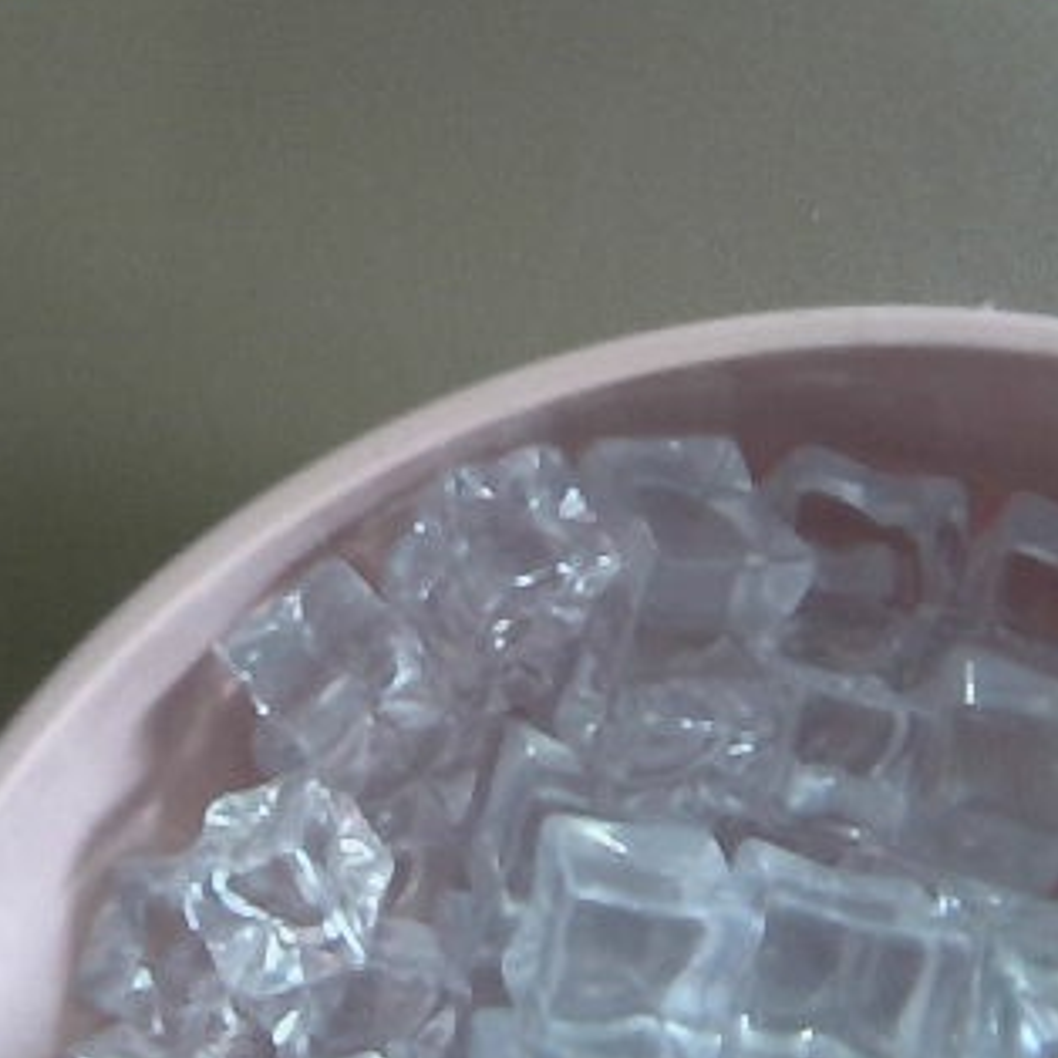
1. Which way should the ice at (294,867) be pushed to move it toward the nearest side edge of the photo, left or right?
left
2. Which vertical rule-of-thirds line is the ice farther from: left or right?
right
